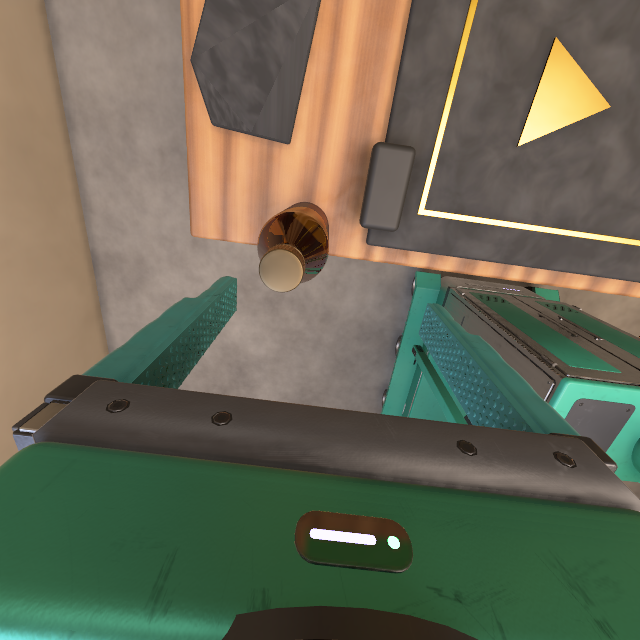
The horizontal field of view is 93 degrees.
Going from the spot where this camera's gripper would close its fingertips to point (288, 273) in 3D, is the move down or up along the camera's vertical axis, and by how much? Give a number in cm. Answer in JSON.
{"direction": "up", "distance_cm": 2.3}

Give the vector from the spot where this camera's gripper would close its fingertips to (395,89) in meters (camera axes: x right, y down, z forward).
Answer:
(0.082, -0.262, 0.147)

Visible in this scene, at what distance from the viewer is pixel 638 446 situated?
53.8cm

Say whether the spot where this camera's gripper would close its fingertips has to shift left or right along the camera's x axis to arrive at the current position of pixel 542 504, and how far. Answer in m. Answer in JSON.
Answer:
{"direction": "right", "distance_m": 0.037}

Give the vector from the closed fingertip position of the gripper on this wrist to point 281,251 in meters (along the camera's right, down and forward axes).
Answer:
(-0.034, -0.037, -0.002)

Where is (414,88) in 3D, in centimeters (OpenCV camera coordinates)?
(11.0, -26.9, 35.1)

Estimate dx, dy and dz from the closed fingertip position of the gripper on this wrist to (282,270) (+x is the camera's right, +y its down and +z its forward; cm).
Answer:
(-3.4, -2.5, 0.3)

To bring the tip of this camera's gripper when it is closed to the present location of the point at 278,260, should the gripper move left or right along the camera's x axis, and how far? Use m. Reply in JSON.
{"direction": "left", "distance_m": 0.036}

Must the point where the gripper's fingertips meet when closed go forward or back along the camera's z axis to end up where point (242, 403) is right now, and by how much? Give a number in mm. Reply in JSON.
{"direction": "back", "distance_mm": 132}

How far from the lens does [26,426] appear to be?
0.242 ft

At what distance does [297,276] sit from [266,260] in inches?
0.94

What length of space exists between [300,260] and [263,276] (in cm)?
2.9

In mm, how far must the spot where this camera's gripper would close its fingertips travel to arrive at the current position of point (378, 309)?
1105

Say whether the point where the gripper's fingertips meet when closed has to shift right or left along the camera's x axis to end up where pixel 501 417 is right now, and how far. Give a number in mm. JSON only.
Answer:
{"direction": "right", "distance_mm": 61}

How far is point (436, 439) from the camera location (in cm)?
7.3

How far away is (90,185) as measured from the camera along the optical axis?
1.11 m

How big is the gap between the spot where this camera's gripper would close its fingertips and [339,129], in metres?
0.29

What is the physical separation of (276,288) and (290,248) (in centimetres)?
3.0

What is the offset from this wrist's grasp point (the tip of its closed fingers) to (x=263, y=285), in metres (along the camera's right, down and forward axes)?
(-0.242, -0.134, 1.046)

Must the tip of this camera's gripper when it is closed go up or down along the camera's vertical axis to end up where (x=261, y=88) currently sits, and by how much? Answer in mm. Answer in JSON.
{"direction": "up", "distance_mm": 267}
